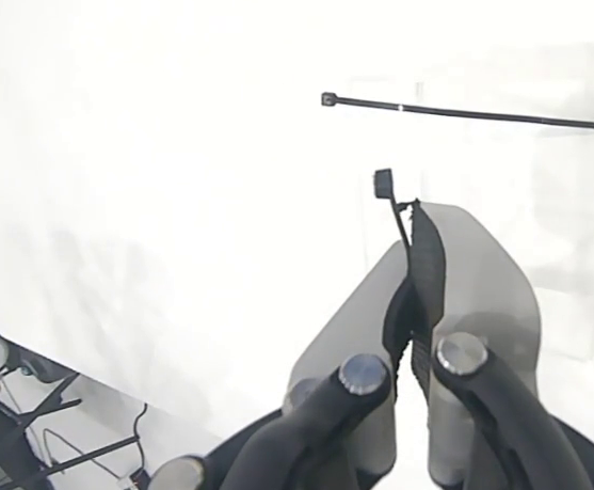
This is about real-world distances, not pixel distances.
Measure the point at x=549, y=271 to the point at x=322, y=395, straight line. About 13.9 cm, straight-line.
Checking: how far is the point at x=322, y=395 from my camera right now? It's 8.4 cm away.
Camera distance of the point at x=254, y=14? The depth is 24.3 cm.
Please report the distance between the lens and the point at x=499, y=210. Approximately 18.6 cm.
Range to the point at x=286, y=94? The point at x=286, y=94 sits about 24.7 cm away.
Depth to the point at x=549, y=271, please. About 17.9 cm from the camera.
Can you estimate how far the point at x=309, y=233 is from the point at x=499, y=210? Straight line: 11.2 cm.
